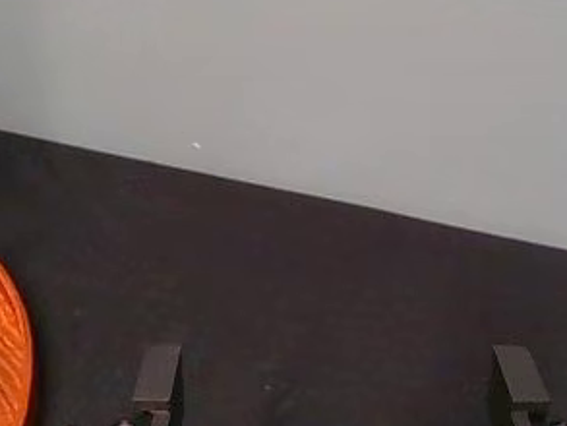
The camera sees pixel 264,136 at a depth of 0.453 m.
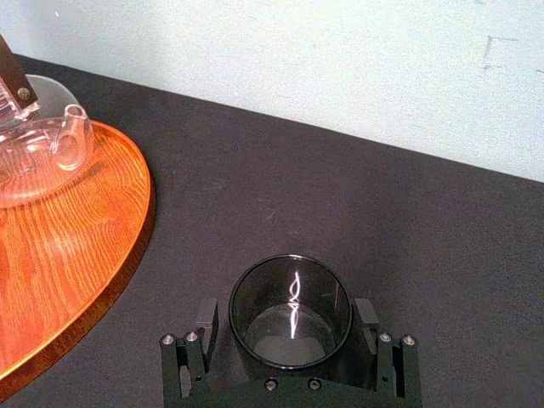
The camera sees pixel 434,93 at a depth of 0.321 m.
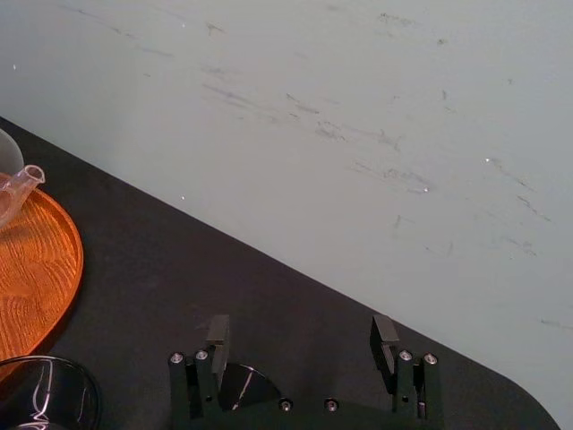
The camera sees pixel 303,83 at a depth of 0.368 m.
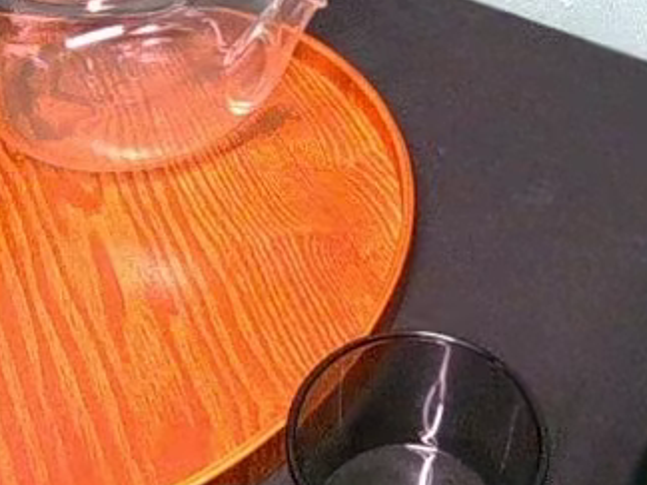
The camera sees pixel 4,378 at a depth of 0.277 m.
